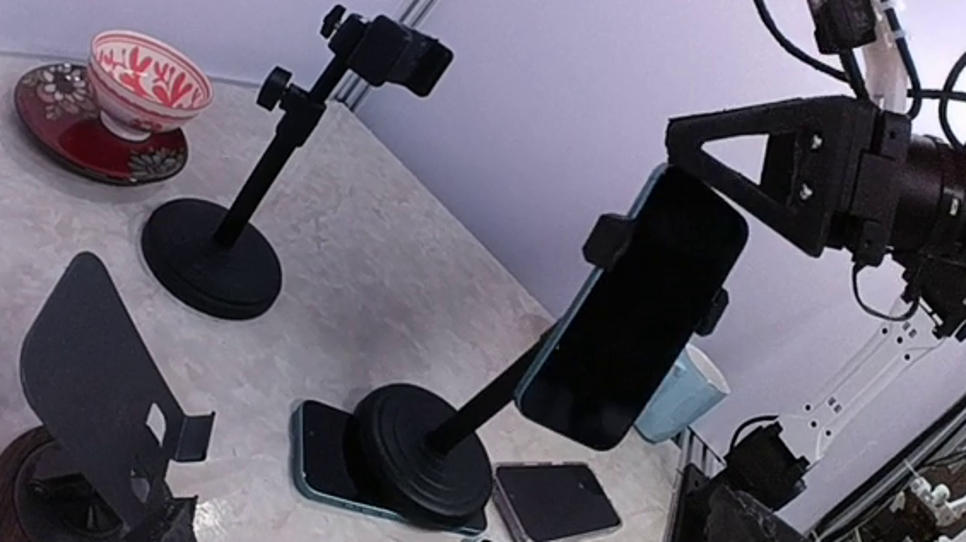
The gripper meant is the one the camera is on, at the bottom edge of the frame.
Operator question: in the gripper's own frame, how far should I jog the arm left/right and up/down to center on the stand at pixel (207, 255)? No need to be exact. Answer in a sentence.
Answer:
The alignment correction needed for the stand at pixel (207, 255) in the gripper's frame is 17 cm to the left and 10 cm down.
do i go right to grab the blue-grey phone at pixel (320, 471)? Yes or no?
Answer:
no
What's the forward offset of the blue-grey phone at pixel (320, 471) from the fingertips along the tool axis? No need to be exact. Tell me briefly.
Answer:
18 cm forward.
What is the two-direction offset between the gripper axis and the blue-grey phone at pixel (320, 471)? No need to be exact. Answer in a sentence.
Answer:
Move 7 cm to the left and 18 cm down.
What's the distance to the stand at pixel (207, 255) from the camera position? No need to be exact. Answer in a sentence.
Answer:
That's 40 cm.
